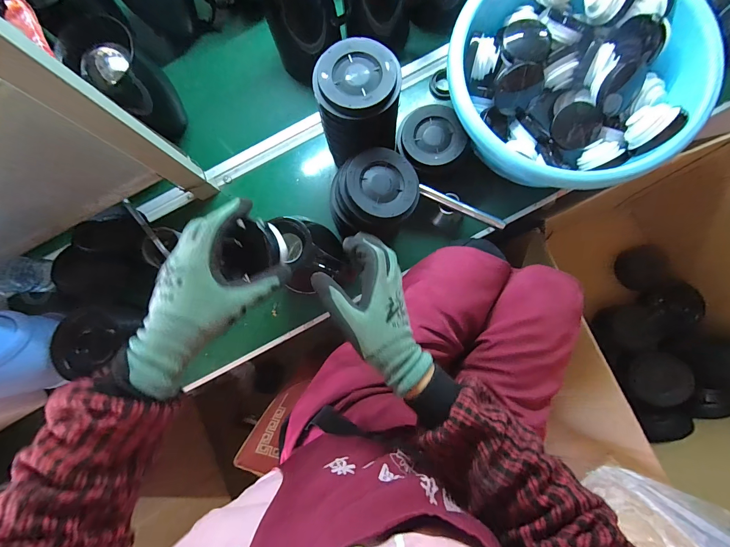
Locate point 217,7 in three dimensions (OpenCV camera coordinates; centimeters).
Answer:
(-28.0, -50.5, 62.5)

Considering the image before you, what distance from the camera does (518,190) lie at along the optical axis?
1.857ft

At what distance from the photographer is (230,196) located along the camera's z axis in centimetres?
64.4

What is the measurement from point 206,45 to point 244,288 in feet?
1.938

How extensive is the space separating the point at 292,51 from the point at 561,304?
612 millimetres

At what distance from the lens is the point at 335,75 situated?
0.441 meters

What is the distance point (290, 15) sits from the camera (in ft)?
1.722

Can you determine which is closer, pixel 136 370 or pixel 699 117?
pixel 136 370

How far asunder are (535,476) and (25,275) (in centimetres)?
81.3

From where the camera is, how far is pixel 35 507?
249 mm

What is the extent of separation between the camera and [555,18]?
1.638 feet

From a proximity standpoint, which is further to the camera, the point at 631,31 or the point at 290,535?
the point at 631,31

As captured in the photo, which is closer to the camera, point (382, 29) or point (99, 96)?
point (99, 96)

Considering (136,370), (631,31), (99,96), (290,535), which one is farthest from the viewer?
(631,31)

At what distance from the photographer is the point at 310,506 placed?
10.07 inches

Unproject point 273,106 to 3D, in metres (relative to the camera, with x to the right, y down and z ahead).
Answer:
(-0.188, -0.341, 0.672)

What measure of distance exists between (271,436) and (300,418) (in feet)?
0.595

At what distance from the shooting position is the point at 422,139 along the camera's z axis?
0.543 meters

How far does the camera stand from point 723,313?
825 mm

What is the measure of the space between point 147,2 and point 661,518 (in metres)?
1.179

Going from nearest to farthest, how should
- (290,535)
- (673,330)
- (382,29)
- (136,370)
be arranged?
1. (290,535)
2. (136,370)
3. (382,29)
4. (673,330)

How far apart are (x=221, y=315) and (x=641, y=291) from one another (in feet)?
3.638

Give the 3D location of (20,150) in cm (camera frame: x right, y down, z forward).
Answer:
(-44.1, -15.7, 42.1)
